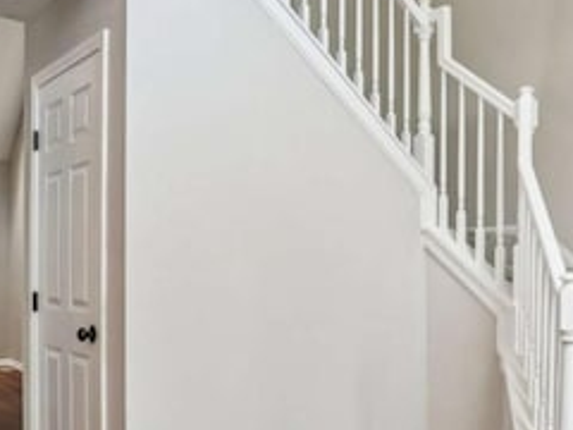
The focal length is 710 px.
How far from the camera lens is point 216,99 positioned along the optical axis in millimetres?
3054

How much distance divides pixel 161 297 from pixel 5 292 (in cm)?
713

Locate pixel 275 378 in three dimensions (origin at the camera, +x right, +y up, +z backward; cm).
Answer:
(-4, -73, -315)

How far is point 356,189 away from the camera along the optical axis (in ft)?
11.4

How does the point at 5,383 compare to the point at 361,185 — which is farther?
the point at 5,383

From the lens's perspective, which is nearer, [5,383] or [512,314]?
[512,314]

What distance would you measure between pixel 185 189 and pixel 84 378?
96 centimetres

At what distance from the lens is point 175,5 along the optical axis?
2970 mm

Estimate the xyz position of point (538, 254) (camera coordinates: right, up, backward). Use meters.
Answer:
(0.98, -0.16, -2.70)

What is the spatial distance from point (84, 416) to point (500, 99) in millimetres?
2340

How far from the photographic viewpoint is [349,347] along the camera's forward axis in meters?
3.39

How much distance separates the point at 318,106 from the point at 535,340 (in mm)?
1448

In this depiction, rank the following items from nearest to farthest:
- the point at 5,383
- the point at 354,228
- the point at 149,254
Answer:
the point at 149,254, the point at 354,228, the point at 5,383

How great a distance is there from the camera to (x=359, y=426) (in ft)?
11.2

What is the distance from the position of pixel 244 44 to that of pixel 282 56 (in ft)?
0.66

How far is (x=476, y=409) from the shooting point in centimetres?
342

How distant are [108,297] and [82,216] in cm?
47

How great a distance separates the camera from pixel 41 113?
3.71m

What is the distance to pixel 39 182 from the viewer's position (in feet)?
12.1

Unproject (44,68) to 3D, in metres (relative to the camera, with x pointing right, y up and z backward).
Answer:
(-1.21, 0.73, -3.69)

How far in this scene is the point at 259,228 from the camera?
315 centimetres

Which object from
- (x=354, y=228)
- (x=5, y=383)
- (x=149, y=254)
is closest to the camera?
(x=149, y=254)

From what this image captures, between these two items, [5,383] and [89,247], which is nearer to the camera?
[89,247]
